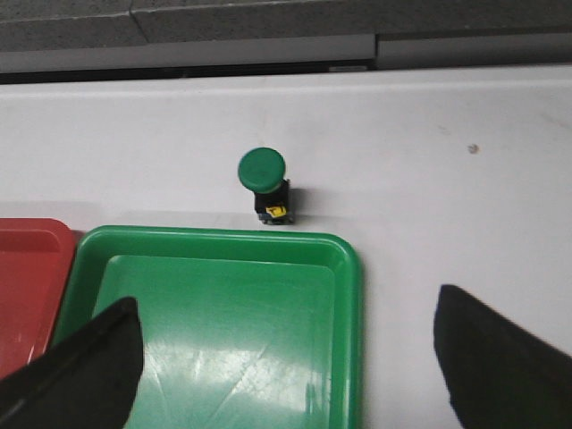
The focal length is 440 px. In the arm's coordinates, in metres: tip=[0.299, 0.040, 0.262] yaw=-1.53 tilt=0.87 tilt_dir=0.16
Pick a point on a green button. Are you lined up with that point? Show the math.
Green button: pixel (264, 178)
Spot straight below the gripper: (340, 400)
Gap right in the picture ≈ -0.044 m
Gap up in the picture ≈ 0.152 m
Picture right, in the arm's axes = (cos(yaw), sin(yaw)) = (cos(-1.53), sin(-1.53)) = (0.041, -0.999)
Picture up, in the arm's axes = (-sin(yaw), cos(yaw)) = (0.999, 0.041)
Move = gap right × picture right + gap up × picture up = -0.044 × (0.041, -0.999) + 0.152 × (0.999, 0.041) = (0.150, 0.050) m
Goal = tip + move = (0.299, 0.040) + (0.150, 0.050) = (0.449, 0.090) m
Length of the move = √(0.150² + 0.050²) = 0.158 m
Lined up (within 0.02 m)? 0.158 ≥ 0.02, so no
